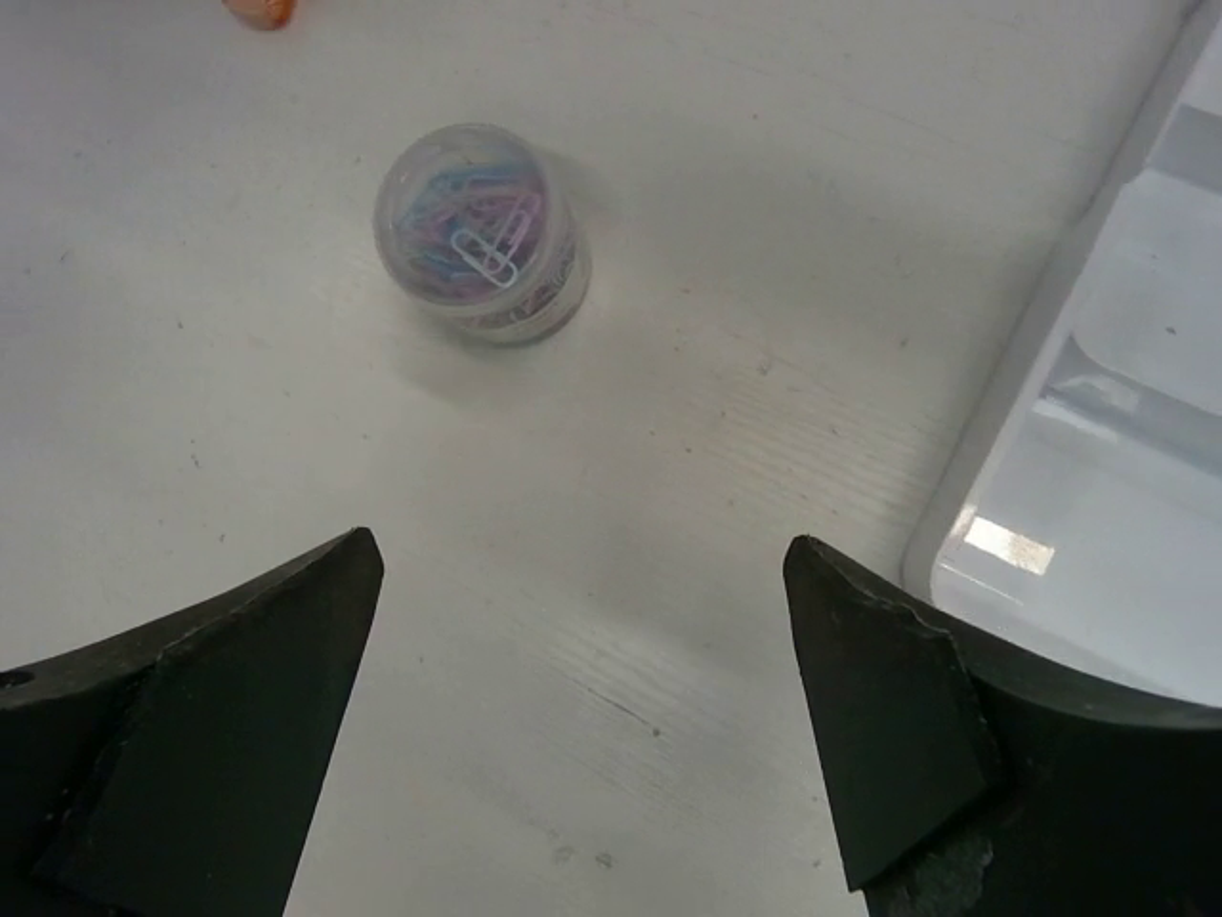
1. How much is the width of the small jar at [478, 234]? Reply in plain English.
It's about 58 mm across.
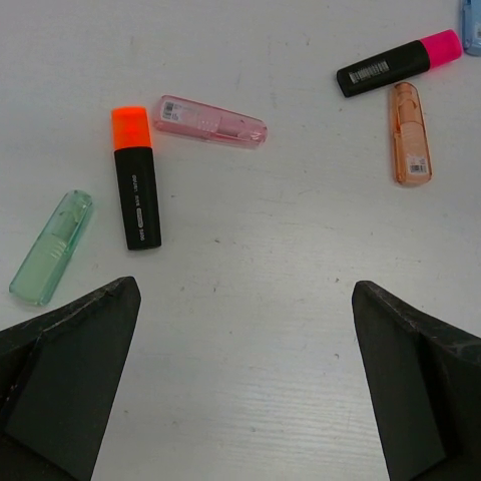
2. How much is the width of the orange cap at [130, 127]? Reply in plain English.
It's about 25 mm across.
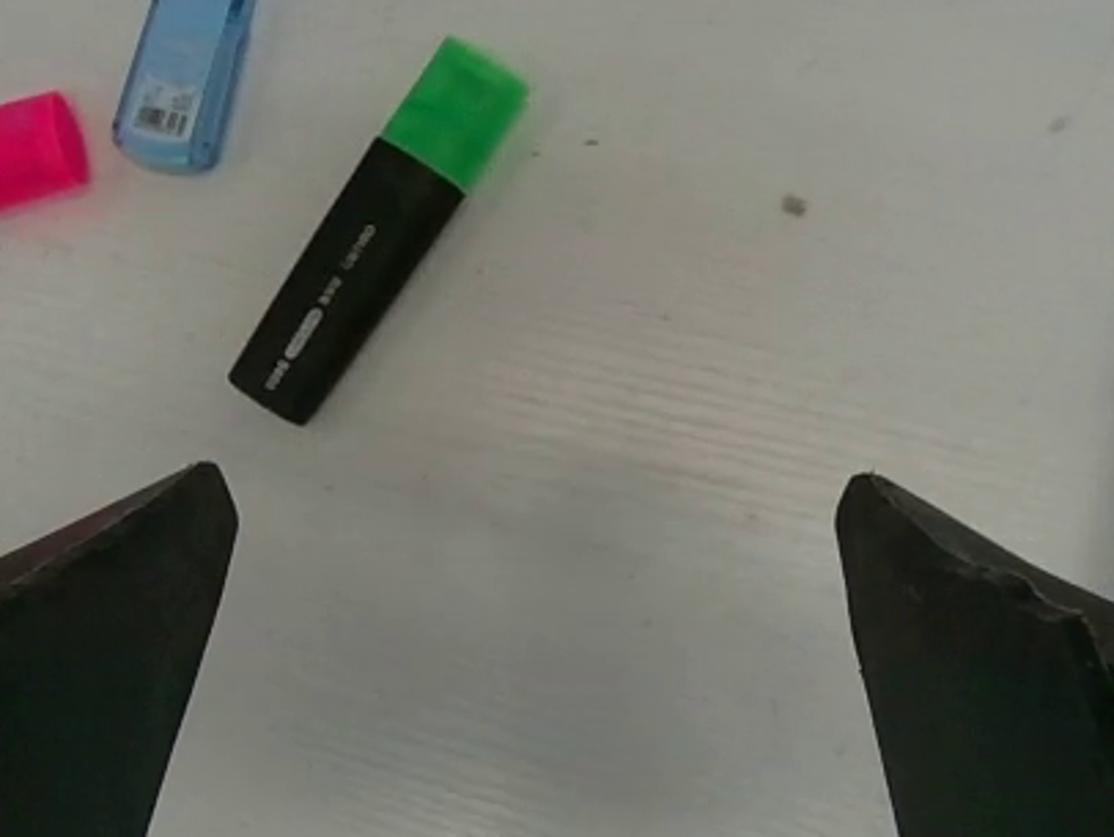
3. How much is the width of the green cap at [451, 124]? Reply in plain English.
It's about 25 mm across.
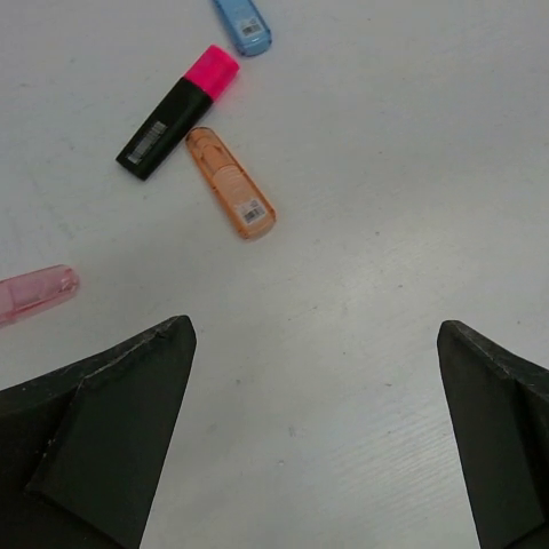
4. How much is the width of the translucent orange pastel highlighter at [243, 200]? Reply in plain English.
It's about 24 mm across.
